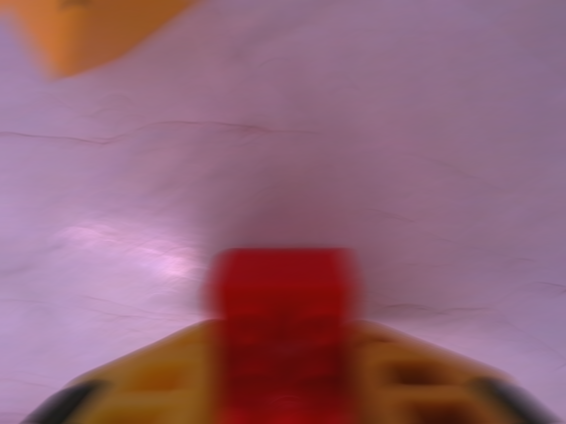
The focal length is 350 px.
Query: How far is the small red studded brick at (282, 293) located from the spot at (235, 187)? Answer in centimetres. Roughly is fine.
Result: 3
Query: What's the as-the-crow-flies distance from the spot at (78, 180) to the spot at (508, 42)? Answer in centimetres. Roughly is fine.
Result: 11
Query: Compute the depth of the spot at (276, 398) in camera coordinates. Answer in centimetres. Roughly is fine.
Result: 8
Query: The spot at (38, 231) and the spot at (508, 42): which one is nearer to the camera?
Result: spot at (508, 42)
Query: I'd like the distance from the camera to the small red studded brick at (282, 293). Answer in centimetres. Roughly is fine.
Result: 8
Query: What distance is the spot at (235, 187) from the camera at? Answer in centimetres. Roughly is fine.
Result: 9
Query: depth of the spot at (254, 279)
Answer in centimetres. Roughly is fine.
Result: 8
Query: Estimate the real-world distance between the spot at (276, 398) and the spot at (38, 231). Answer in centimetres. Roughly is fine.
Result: 8
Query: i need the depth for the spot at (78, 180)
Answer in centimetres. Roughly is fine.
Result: 9
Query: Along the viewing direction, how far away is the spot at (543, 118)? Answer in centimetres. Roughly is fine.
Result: 8
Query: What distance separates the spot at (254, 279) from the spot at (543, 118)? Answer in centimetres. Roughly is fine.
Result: 8
